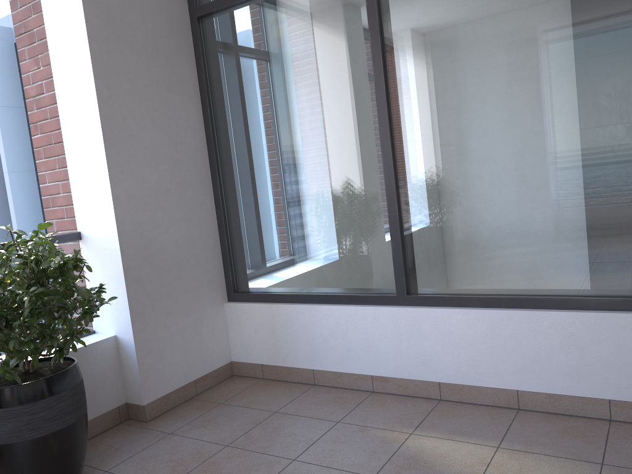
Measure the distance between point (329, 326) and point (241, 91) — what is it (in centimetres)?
154

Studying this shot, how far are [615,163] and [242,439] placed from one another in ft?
7.09

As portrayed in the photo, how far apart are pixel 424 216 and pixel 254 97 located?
130 cm

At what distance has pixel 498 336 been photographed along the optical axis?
2699 millimetres

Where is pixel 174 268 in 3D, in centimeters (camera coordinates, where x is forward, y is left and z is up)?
(330, 85, -19)

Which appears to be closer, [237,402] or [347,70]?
[347,70]

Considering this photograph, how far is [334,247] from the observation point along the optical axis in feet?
10.5

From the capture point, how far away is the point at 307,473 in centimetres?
233

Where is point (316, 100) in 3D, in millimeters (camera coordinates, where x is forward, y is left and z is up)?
(3127, -2, 781)

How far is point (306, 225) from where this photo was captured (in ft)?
10.8

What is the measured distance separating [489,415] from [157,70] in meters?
2.65

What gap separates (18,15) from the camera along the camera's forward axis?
3.17 m

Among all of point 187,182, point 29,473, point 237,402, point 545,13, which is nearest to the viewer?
point 29,473

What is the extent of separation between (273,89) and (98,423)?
2133 millimetres

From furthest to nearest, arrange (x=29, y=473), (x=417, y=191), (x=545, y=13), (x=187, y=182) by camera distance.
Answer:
1. (x=187, y=182)
2. (x=417, y=191)
3. (x=545, y=13)
4. (x=29, y=473)

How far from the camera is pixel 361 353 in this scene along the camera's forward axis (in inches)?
123

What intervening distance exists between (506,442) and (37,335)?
2.09 meters

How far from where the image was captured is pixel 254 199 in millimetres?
3468

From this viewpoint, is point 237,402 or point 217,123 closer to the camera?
point 237,402

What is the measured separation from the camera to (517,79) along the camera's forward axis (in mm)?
2544

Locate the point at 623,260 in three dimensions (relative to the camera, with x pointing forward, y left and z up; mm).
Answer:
(2417, -1356, -105)

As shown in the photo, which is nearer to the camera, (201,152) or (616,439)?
(616,439)

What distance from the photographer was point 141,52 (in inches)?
125
